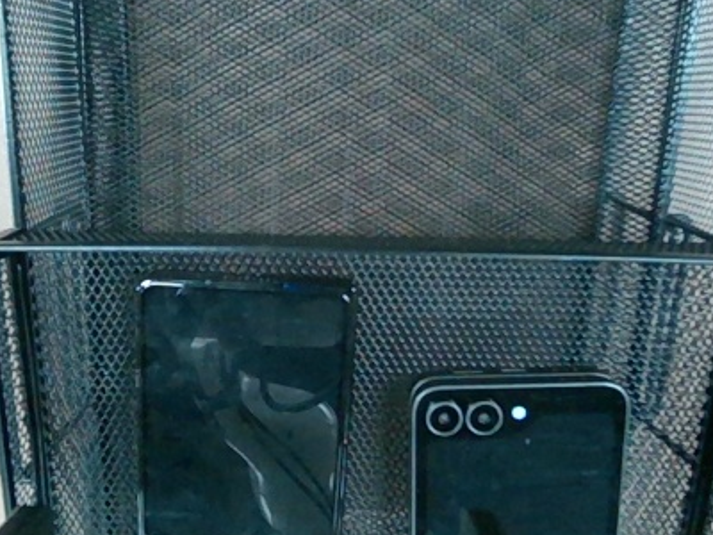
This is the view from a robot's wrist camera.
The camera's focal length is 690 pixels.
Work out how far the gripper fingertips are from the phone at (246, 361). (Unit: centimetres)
roughly 7 cm
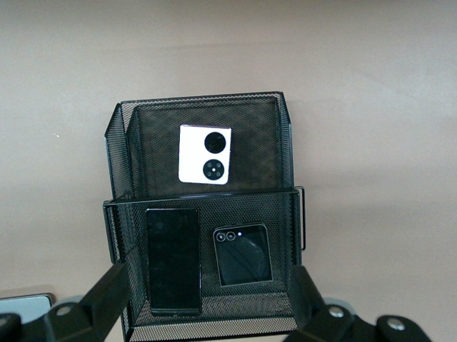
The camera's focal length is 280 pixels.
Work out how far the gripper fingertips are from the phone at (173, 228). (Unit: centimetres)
roughly 21 cm
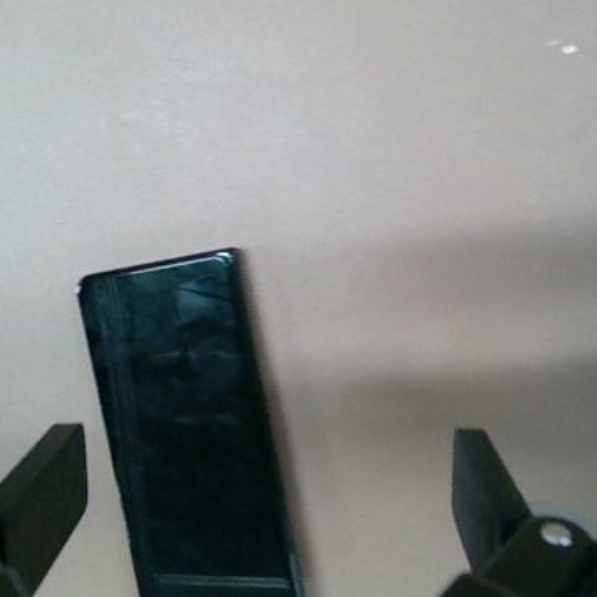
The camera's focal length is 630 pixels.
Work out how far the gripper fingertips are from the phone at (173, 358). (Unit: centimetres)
roughly 11 cm
